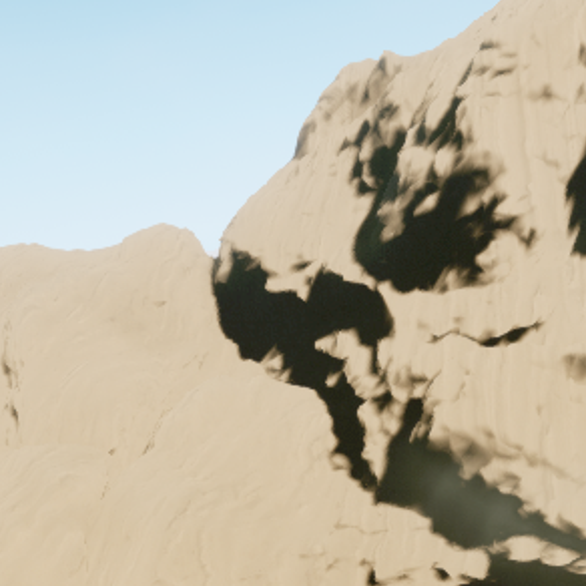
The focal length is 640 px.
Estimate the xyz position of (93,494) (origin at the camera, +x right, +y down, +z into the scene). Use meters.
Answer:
(-13.90, 14.10, 43.95)

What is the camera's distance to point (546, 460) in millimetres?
39547

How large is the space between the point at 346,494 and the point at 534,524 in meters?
13.2

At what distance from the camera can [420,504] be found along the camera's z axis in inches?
1785

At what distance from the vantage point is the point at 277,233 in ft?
196

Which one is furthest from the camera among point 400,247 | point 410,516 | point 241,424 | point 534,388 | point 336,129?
point 336,129

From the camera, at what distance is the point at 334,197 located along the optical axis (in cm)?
5837

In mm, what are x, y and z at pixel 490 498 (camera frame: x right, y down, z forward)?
(13049, 13687, 42297)

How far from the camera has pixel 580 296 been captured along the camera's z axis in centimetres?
4894

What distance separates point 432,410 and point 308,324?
18032mm

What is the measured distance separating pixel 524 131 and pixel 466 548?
28170 millimetres

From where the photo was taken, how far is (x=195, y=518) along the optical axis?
42.4m

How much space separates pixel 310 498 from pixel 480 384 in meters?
16.5

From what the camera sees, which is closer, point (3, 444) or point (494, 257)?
point (494, 257)

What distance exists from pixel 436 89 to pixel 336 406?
1027 inches

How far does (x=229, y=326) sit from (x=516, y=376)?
3296 cm

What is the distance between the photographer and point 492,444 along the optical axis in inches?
1591

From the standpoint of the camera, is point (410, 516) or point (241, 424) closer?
point (410, 516)

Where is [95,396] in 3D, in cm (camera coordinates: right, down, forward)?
(-1621, 856, 5203)

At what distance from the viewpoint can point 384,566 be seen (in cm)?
4374

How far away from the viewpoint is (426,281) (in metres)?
47.1

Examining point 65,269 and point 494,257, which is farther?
point 65,269

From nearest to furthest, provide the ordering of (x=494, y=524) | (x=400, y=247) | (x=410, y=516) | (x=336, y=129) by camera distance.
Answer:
(x=494, y=524) < (x=410, y=516) < (x=400, y=247) < (x=336, y=129)
